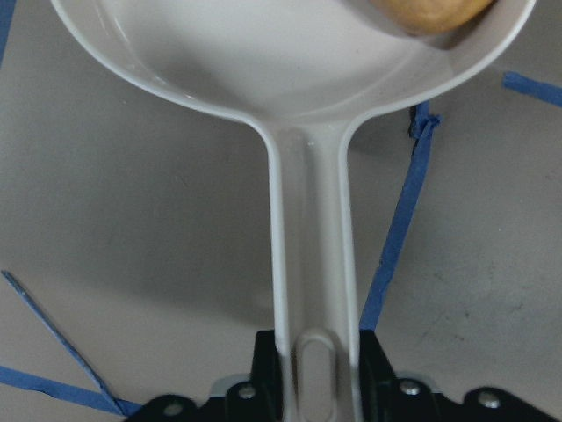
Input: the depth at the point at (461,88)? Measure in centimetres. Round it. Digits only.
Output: 22
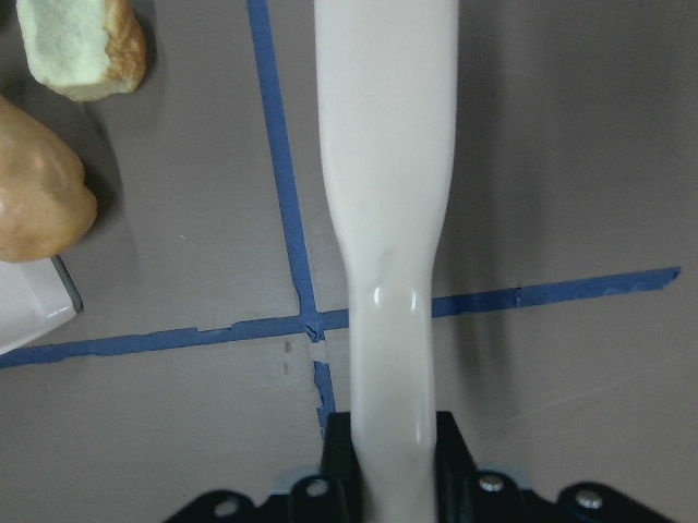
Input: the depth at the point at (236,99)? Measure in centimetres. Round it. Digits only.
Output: 26
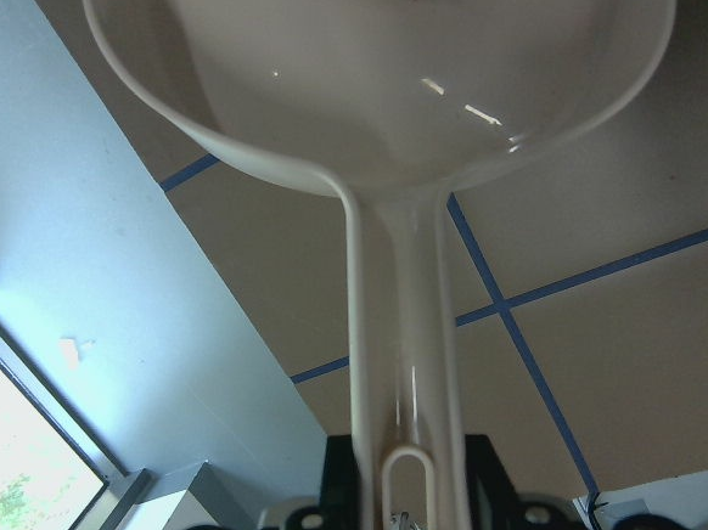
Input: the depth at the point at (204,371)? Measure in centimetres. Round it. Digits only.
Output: 163
